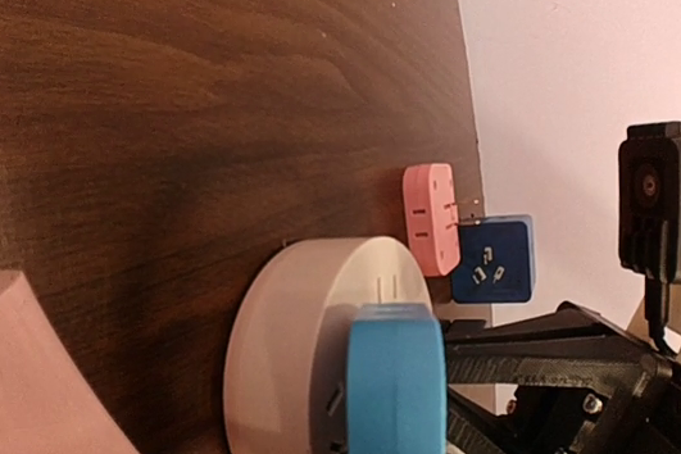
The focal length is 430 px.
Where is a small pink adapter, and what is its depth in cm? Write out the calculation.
Location: (430, 205)
Edges: (426, 164), (438, 276)
Apparent size = √((438 − 426)² + (276 − 164)²) = 113 px
Actual size ≈ 6.3 cm
Distance from the camera = focal length × actual size ÷ apparent size = 430 × 6.3 ÷ 113 = 24.0 cm
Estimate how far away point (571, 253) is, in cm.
49.3
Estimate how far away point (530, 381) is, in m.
0.12
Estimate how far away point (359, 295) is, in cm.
12.0
